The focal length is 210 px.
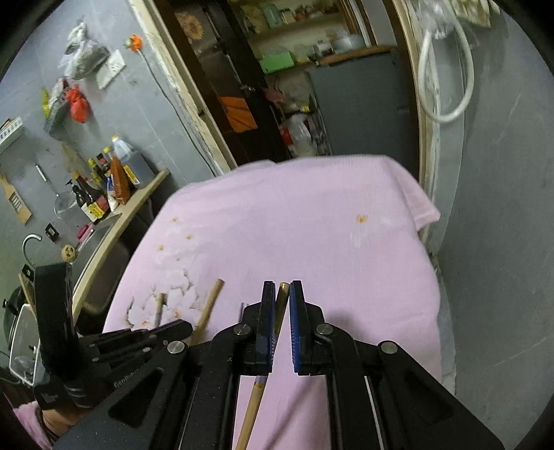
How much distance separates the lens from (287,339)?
0.18 m

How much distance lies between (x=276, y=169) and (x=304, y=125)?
4.080 ft

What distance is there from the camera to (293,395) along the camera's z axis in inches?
5.50

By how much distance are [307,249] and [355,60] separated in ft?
2.89

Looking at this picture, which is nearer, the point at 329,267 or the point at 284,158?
the point at 329,267

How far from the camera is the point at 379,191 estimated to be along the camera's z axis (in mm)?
263

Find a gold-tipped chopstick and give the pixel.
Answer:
[279,307]

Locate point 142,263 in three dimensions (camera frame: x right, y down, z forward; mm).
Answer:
(-257, 56, 340)

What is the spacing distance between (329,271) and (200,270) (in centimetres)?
17.4

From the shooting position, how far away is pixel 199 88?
22.05 inches

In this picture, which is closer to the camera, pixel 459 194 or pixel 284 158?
pixel 459 194

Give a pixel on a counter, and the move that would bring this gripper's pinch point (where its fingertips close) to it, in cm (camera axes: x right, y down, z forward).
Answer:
(139, 200), offset (-48.7, -15.2, 49.3)

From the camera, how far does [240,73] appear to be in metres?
1.09

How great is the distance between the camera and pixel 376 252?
207 mm

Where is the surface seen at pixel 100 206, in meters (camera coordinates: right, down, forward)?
(-0.779, -0.118, 0.681)

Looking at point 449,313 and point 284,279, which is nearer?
point 284,279

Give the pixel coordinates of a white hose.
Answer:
(447, 69)

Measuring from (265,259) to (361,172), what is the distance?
0.19 m

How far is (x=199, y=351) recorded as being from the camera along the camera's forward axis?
65 mm

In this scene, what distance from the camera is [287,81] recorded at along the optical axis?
150.4cm
